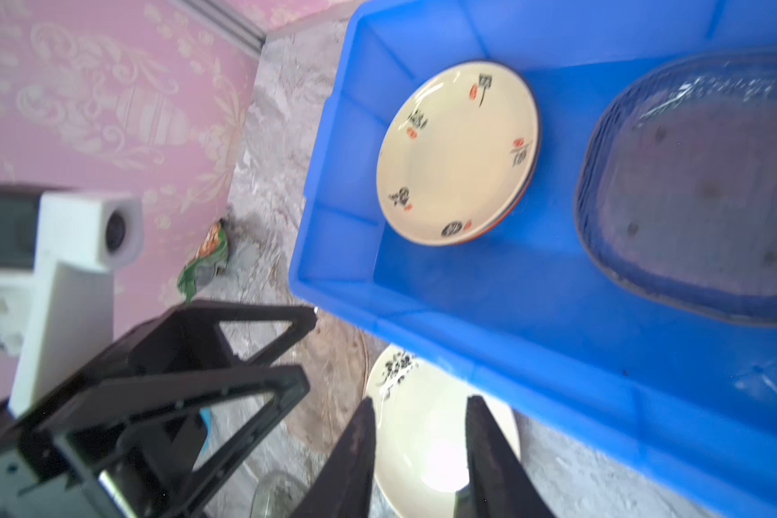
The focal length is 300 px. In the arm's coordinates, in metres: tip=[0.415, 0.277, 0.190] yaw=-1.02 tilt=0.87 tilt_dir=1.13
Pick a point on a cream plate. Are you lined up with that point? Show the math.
Cream plate: at (429, 445)
Where the gripper would land if it went straight down: (496, 375)
Gap right in the image ≈ -0.098 m
Gap up in the image ≈ -0.078 m
Image right, in the arm's axes = (cos(yaw), sin(yaw)) = (cos(-1.02), sin(-1.02)) = (0.523, -0.852)
Image up, in the arm's axes = (-sin(yaw), cos(yaw)) = (0.852, 0.523)
Move = gap right · image right + gap up · image up = -0.098 · (0.523, -0.852) + (-0.078) · (0.852, 0.523) = (-0.118, 0.043) m
New position = tip + move = (0.415, 0.277) + (-0.118, 0.043) = (0.297, 0.320) m
Length of the move = √((-0.118)² + 0.043²) = 0.126 m
Lined up (within 0.02 m)? 0.126 ≥ 0.02, so no
